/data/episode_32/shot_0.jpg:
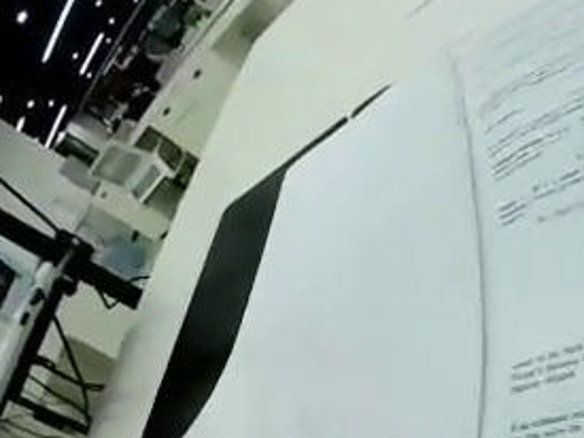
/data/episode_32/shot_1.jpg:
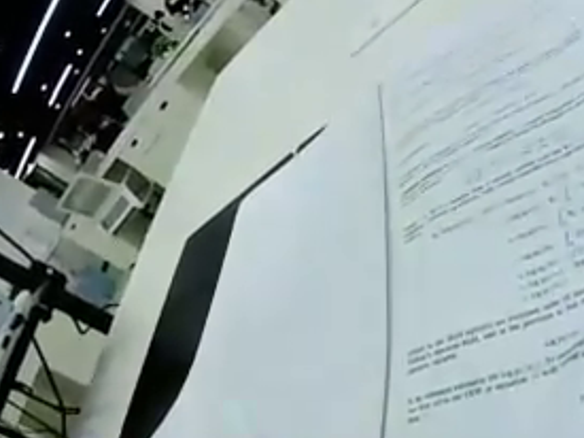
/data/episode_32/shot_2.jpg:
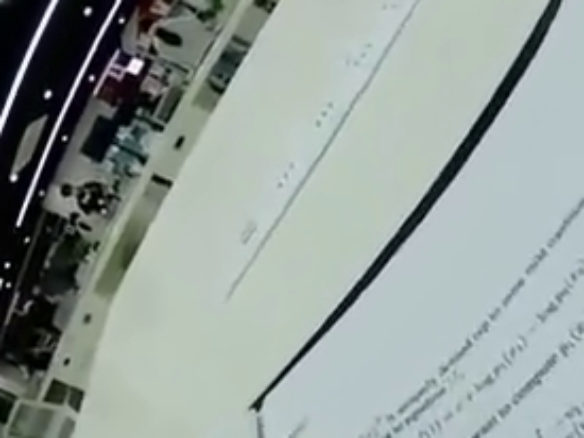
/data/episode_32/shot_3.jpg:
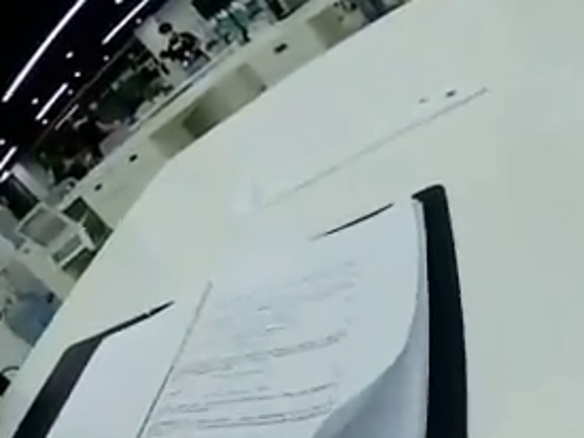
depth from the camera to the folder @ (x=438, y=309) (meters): 0.21
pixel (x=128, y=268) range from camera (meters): 0.61
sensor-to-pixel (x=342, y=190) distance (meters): 0.38
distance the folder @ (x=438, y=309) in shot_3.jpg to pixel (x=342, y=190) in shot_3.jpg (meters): 0.18
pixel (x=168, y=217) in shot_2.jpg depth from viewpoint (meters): 0.63
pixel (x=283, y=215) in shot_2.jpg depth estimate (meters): 0.23
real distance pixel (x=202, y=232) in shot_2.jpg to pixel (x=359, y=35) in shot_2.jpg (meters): 0.21
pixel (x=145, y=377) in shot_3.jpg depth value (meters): 0.31
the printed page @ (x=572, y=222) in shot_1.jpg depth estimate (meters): 0.14
